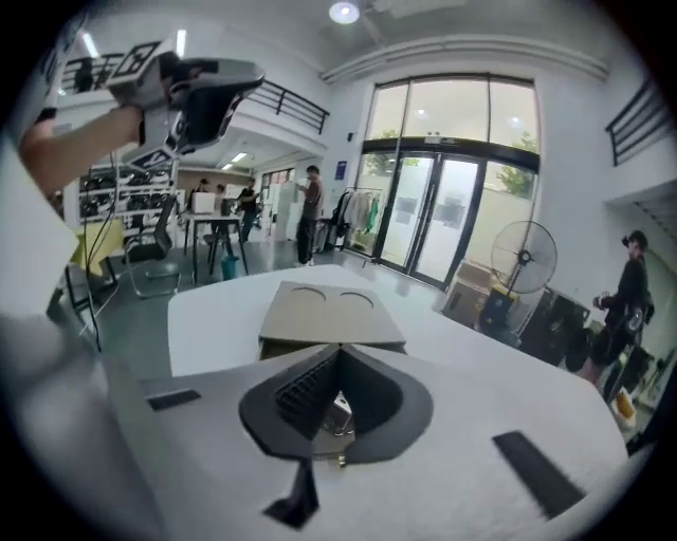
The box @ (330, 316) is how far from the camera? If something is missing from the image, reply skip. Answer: Relative to the camera, the box @ (330, 316) sits at a depth of 0.30 m.
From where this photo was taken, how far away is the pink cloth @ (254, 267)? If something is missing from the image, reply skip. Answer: skip
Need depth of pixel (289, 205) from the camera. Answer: The z-distance from the camera to pixel (289, 205) is 4.43 m.
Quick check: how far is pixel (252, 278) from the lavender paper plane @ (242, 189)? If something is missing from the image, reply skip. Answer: skip
